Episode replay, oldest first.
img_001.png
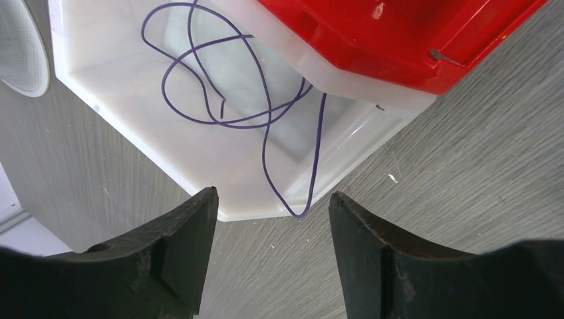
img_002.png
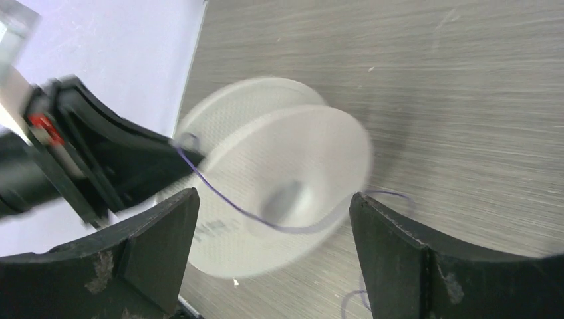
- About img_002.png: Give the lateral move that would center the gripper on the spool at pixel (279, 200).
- right 4 millimeters
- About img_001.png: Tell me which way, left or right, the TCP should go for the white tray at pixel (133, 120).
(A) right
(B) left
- B
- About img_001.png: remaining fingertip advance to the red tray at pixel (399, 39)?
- 18 millimeters
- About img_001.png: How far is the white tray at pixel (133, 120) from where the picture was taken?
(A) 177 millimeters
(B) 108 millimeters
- A
